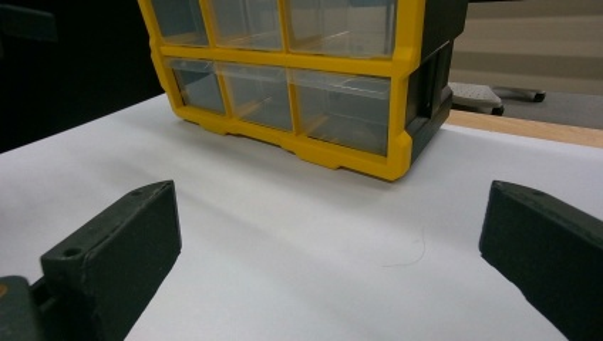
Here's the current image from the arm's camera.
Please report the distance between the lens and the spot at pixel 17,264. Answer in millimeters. 270 millimeters
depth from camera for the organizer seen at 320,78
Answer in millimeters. 298 millimeters
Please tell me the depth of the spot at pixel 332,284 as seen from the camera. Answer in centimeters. 22.0 centimeters
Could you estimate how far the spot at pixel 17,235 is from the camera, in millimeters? 306 millimeters
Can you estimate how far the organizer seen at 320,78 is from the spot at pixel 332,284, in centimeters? 18.7 centimeters
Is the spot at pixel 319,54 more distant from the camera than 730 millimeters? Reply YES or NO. NO
